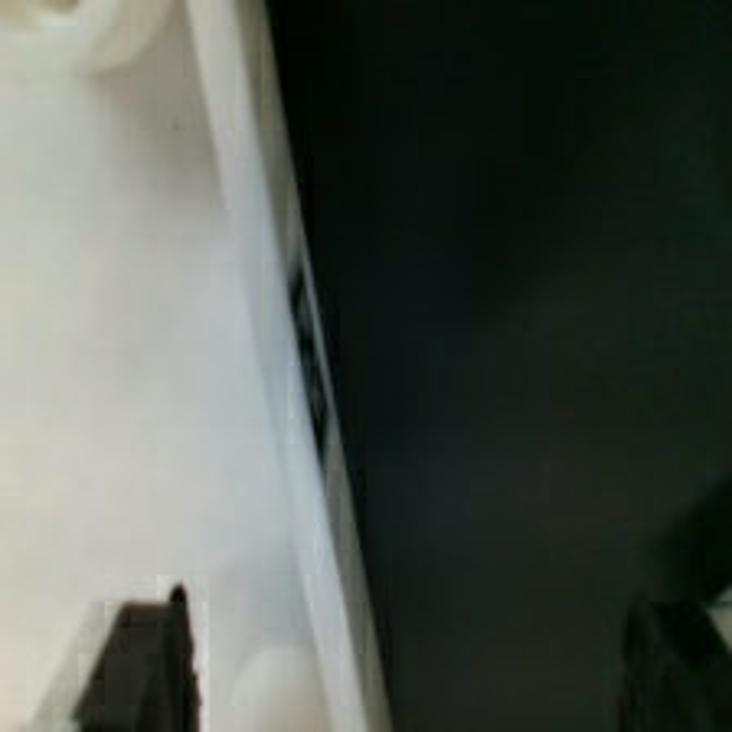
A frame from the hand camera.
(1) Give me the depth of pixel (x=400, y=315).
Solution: 11.7 centimetres
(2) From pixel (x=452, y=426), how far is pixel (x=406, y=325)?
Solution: 1.8 centimetres
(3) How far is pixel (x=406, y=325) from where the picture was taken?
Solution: 11.8 centimetres
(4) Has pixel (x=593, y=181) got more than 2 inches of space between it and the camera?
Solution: yep
